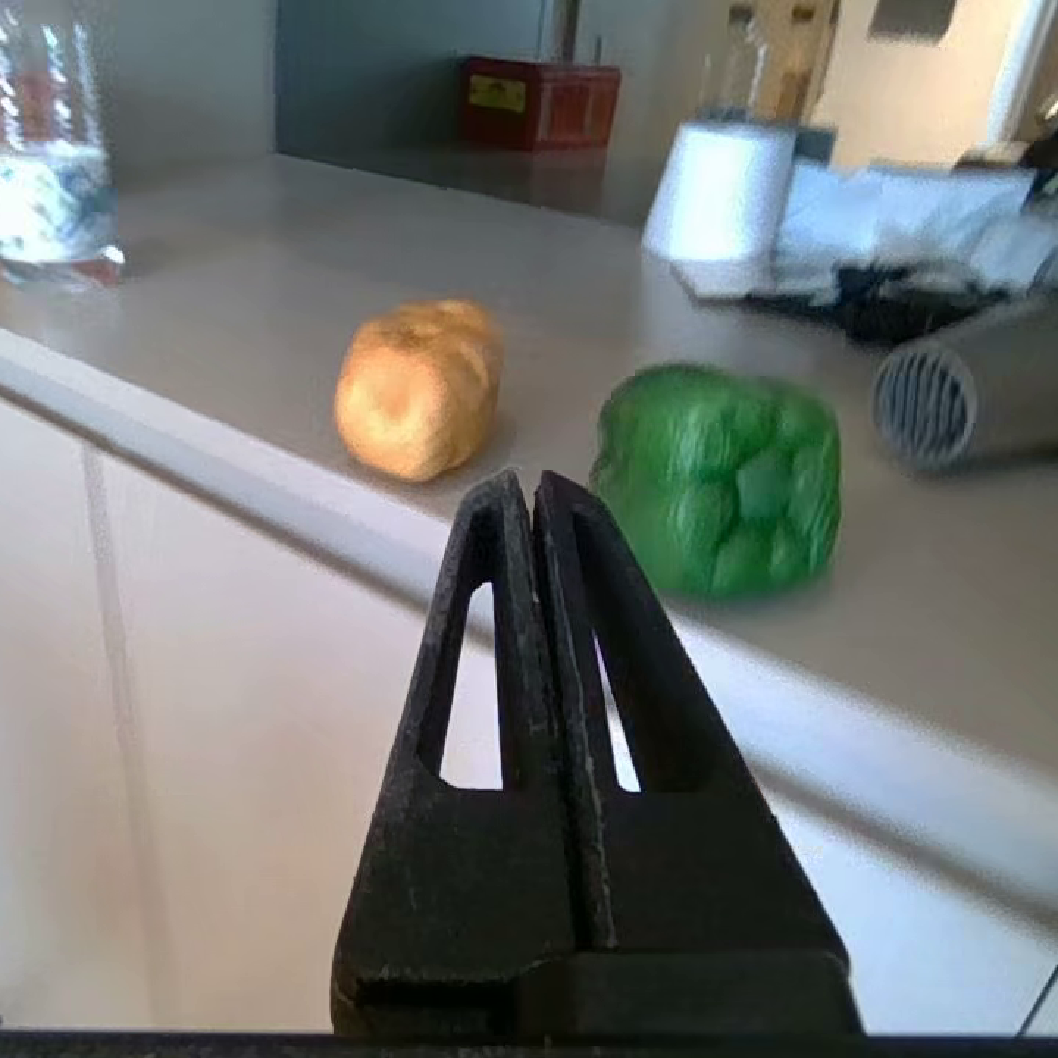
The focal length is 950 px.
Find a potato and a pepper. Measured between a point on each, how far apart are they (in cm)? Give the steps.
Potato: at (418, 385), depth ≈ 35.5 cm
Pepper: at (722, 479), depth ≈ 28.5 cm
Offset across the image ≈ 10.1 cm
Depth offset = 35.5 - 28.5 = 7.0 cm
Distance = √(offset across the image² + depth offset²) = √(10.1² + 7.0²) = 12.3 cm
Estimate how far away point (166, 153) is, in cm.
97.0
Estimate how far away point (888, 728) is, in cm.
27.4
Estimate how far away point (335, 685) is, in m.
0.441
